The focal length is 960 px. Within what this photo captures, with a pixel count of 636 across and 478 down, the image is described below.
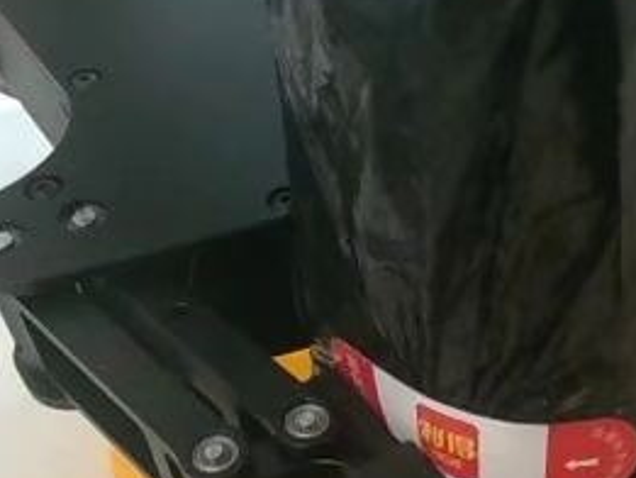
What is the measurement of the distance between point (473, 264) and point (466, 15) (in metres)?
0.025

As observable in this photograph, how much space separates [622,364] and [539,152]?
2.7 centimetres

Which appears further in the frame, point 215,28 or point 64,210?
point 215,28

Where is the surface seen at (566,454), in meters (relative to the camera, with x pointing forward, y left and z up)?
(0.103, -0.028, -0.024)

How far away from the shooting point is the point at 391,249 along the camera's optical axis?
0.322ft

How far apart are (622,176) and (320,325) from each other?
1.73 inches

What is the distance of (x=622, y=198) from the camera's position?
8.9cm

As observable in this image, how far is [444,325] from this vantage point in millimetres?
99

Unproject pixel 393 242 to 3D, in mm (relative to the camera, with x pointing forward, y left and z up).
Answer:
(97, -8, -1)

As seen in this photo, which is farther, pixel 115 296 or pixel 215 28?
pixel 215 28

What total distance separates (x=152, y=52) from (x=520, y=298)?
0.078 meters

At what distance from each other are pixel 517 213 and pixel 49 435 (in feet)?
1.153

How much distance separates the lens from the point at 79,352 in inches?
4.29

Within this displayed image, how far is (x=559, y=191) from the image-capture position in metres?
0.089

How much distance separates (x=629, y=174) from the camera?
0.088m

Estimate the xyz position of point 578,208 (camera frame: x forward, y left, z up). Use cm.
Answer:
(8.9, -2.5, 0.3)

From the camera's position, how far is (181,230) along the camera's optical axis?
0.439ft

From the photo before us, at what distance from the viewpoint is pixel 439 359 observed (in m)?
0.102

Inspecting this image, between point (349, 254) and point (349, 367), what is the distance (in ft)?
0.056

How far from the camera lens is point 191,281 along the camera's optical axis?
0.136m
